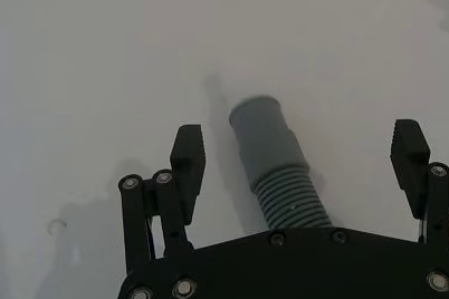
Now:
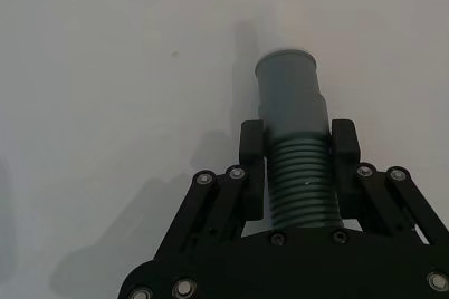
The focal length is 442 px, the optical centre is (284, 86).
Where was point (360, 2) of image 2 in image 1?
[381, 47]
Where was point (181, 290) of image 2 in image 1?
on the gripper
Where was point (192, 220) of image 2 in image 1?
on the gripper
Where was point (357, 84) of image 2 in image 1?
[384, 117]
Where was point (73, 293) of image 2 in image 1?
out of view
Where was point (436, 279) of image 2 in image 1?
on the gripper
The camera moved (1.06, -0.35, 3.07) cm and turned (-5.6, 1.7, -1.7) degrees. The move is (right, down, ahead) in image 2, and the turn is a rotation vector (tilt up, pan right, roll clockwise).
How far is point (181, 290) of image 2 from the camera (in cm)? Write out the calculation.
Match in image 1: it moves with the camera, so can't triangulate
Estimated depth ≈ 9.0 cm
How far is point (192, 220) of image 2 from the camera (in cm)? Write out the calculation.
Match in image 1: it moves with the camera, so can't triangulate
Estimated depth ≈ 12.0 cm
